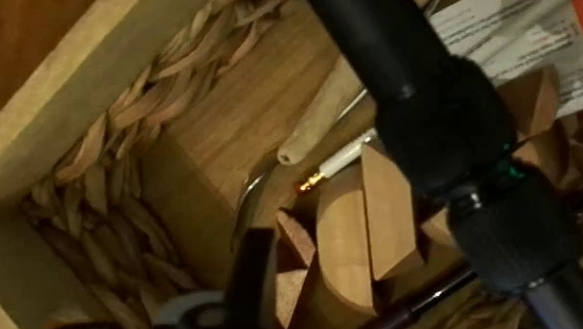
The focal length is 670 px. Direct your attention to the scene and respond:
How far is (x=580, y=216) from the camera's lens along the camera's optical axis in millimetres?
277

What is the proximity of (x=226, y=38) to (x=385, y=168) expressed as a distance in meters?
0.09

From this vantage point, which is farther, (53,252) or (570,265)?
(53,252)

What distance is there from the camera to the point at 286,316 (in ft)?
1.03

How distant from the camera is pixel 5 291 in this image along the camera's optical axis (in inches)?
10.26

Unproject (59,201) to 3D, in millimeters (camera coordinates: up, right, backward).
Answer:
(-17, -103, -305)

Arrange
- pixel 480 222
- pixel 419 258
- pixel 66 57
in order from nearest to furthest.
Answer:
pixel 480 222, pixel 66 57, pixel 419 258

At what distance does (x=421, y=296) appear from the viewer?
0.31m

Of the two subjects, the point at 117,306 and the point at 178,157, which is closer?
the point at 117,306

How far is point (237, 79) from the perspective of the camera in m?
0.33

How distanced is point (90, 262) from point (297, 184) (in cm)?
10.1

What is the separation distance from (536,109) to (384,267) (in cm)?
9.6

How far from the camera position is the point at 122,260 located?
322 millimetres

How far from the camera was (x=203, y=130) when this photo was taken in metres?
0.34

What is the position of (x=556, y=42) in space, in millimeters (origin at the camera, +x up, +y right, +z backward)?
(50, 109, -272)

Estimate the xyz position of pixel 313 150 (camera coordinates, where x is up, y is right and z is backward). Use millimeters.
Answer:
(7, 11, -317)

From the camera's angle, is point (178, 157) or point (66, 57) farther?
point (178, 157)

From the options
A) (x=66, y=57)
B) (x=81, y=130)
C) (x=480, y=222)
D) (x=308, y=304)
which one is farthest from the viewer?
(x=308, y=304)

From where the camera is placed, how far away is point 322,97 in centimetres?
29.9

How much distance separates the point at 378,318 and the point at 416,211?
0.06 meters

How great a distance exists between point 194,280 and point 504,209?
235 mm

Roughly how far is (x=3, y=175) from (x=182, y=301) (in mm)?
108

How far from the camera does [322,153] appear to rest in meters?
0.32
